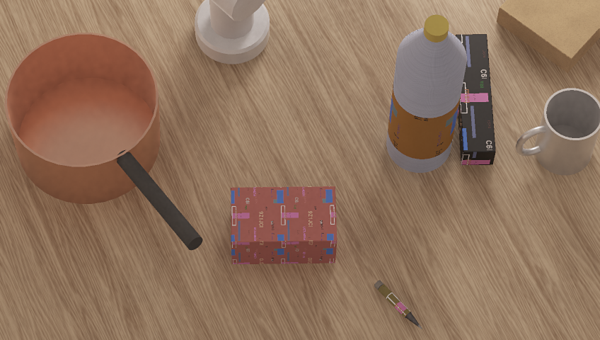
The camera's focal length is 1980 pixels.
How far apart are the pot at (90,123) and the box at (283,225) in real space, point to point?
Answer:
0.33 meters
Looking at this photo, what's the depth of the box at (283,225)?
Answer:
2.55 meters
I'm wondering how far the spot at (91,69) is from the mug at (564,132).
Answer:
0.65 meters
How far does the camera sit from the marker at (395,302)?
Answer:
2.57 meters
